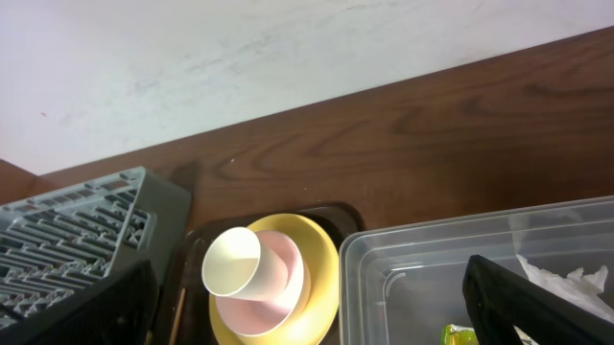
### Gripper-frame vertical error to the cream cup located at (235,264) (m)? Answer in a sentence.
For the arm to point straight at the cream cup located at (235,264), its up/down shift in the gripper's own frame is 0.164 meters down.

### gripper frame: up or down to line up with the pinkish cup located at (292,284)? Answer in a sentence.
In gripper coordinates, pointing straight at the pinkish cup located at (292,284) requires the gripper to move down.

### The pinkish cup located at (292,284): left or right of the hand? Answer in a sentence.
Aligning the TCP with the pinkish cup located at (292,284) requires a shift to the left.

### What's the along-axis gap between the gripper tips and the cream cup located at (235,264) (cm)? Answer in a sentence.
Along the gripper's pointing direction, the cream cup located at (235,264) lies ahead of the fingertips by 19.6 centimeters.

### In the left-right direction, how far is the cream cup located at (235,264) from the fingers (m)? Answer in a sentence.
For the fingers to line up with the cream cup located at (235,264), the hand should shift 0.077 meters left.

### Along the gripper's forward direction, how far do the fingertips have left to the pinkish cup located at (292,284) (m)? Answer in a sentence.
Along the tool axis, the pinkish cup located at (292,284) sits beyond the tool tip by 0.200 meters.

